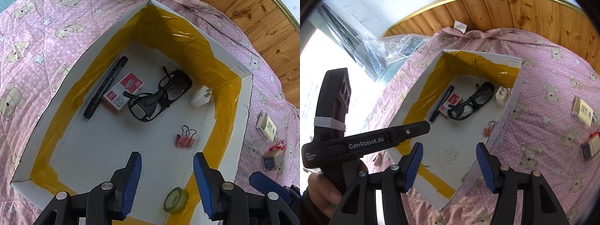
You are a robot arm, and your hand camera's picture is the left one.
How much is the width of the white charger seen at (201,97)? 3.1 cm
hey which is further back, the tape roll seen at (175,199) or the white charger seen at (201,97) the white charger
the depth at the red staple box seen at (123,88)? 25.6 cm
